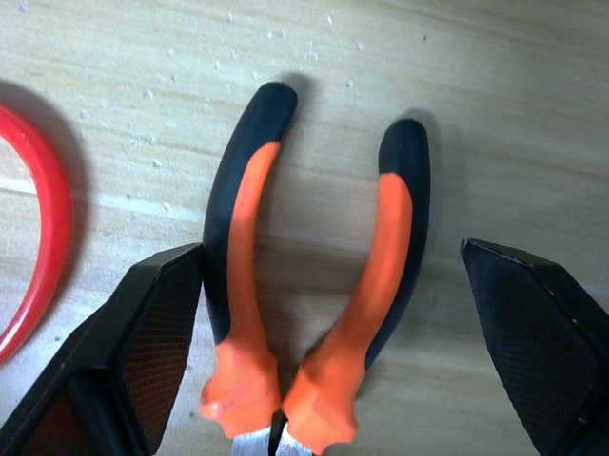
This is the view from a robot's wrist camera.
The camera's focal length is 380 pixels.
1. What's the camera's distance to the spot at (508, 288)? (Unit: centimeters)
8.0 centimeters
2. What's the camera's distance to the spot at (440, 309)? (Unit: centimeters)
11.4 centimeters
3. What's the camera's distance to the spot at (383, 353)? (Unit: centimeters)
11.4 centimeters
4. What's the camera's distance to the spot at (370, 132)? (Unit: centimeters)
11.1 centimeters
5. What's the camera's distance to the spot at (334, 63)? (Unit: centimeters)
11.0 centimeters
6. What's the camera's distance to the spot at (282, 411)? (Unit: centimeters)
9.9 centimeters
